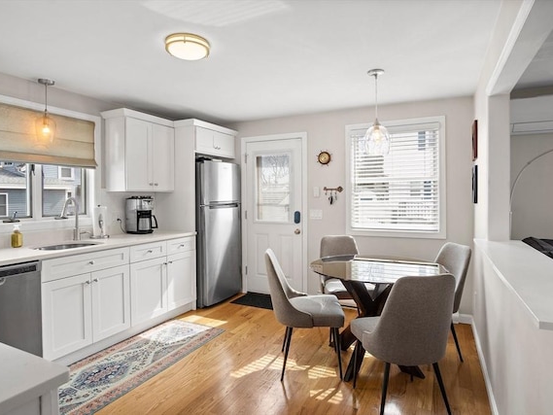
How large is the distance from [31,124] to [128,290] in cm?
170

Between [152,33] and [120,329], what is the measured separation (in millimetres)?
2527

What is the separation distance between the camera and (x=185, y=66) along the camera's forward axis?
2.82m

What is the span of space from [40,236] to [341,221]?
3131 millimetres

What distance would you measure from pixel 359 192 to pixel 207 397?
277cm

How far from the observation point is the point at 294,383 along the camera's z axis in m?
2.52

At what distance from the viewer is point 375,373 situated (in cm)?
266

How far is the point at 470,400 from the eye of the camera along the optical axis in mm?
2287

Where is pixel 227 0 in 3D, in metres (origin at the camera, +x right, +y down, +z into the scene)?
(-0.26, -1.11, 1.89)

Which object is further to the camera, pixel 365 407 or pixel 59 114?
pixel 59 114

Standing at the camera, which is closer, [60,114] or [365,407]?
[365,407]

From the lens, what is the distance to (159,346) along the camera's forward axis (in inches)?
125

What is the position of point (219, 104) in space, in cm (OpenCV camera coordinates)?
(-65, -116, 398)

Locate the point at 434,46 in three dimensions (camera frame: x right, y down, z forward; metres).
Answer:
(1.12, -1.14, 2.45)

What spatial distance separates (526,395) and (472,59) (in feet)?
7.71

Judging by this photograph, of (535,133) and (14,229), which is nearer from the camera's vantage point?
(14,229)

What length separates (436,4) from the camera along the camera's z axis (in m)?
1.92

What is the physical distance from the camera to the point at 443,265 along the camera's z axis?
3071 millimetres

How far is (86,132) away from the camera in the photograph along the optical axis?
11.8 feet

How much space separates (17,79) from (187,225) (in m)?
2.11

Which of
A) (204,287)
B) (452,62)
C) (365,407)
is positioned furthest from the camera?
(204,287)

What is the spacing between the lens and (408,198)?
4.00 m

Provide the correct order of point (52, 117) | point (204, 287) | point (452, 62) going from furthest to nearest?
point (204, 287), point (52, 117), point (452, 62)
